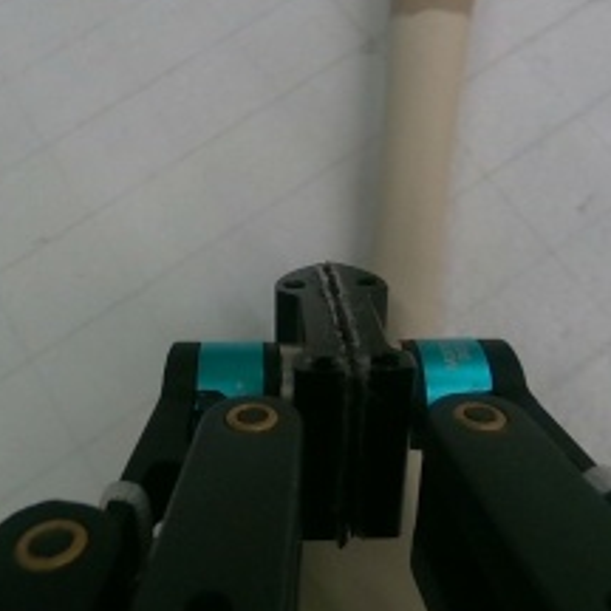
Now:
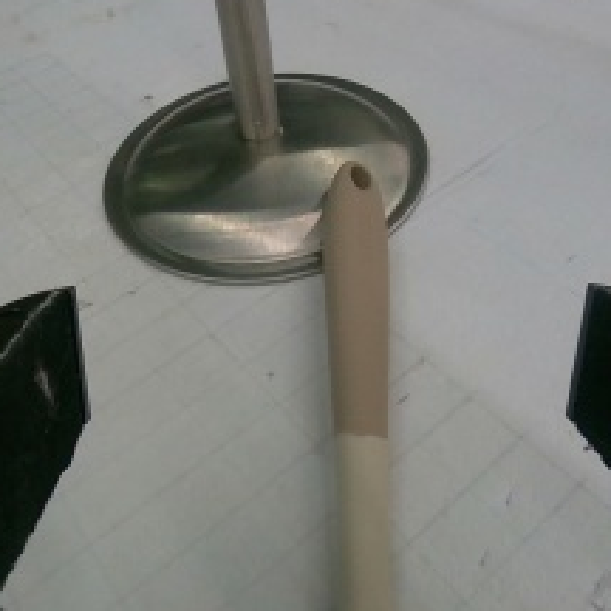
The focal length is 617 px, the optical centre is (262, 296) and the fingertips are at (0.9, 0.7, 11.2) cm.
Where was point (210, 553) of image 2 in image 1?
[213, 164]
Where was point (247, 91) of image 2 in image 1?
out of view
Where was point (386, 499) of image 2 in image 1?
[458, 113]
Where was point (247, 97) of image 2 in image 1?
out of view
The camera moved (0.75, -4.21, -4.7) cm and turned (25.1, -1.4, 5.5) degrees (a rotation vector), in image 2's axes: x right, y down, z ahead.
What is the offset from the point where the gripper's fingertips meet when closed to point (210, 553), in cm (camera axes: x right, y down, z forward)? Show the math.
In image 1: (213, 164)
Lens distortion: small
With the camera's turn undone = (213, 164) rotated by (-25.1, 1.4, -5.5) degrees = (229, 443)
Disparity in y = 443 − 553 = -110 px
Pixels from centre = 443 − 296 = 147 px
Depth = (focal length × move down − pixels from centre × move ahead) / disparity = (617 × (-4.21) − 147 × (-4.7)) / (-110) = (-2597.57 − (-690.9)) / (-110) = -1906.67 / (-110) = 17.3 cm
Right of the camera = (x − centre x) × depth / focal length = (210 − 262) × 17.3 / 617 = -1.5 cm
Down from the camera = (y − centre y) × depth / focal length = (553 − 296) × 17.3 / 617 = 7.2 cm
Offset = (right, down, depth) − fingertips = (-1.5, 7.2, 17.3) − (0.9, 0.7, 11.2) = (-2.4, 6.5, 6.1) cm
Between the fingers? no
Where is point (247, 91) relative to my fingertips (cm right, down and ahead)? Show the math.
In image 1: out of view, so can't triangulate
Estimated depth ≈ 24.9 cm
Right of the camera = (x − centre x) × depth / focal length = (247 − 262) × 24.9 / 617 = -0.6 cm
Down from the camera = (y − centre y) × depth / focal length = (91 − 296) × 24.9 / 617 = -8.3 cm
Offset = (right, down, depth) − fingertips = (-0.6, -8.3, 24.9) − (0.9, 0.7, 11.2) = (-1.5, -9.0, 13.7) cm
Between the fingers? no
